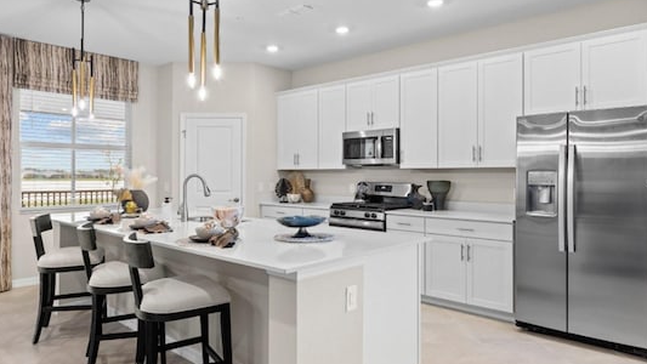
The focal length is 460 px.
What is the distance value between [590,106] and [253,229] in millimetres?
2851

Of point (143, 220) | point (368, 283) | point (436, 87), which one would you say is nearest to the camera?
point (368, 283)

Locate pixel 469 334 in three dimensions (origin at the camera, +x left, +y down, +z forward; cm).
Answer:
(-117, 122, 375)

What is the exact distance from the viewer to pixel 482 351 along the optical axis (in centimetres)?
339

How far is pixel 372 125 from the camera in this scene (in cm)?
526

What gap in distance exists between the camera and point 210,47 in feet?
17.2

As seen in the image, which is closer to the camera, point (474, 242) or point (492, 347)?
point (492, 347)

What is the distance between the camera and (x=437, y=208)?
4932mm

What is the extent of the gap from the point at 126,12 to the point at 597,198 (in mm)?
4228

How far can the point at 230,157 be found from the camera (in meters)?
6.08

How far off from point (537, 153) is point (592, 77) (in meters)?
0.76

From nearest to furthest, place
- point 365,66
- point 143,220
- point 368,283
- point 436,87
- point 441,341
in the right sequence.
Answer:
point 368,283
point 143,220
point 441,341
point 436,87
point 365,66

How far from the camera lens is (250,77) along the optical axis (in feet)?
19.9

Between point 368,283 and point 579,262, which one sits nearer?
point 368,283

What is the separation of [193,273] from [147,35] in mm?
3071

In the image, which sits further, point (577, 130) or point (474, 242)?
point (474, 242)

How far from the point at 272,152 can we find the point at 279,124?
396mm

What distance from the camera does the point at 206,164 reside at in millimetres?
6048

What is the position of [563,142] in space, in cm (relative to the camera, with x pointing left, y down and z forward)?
(-181, -30, 355)

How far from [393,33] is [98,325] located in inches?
152

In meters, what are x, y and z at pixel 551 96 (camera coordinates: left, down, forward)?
(-1.93, -0.72, 3.98)

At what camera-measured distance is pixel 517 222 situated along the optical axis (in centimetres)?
383

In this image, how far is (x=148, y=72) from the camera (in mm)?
6167
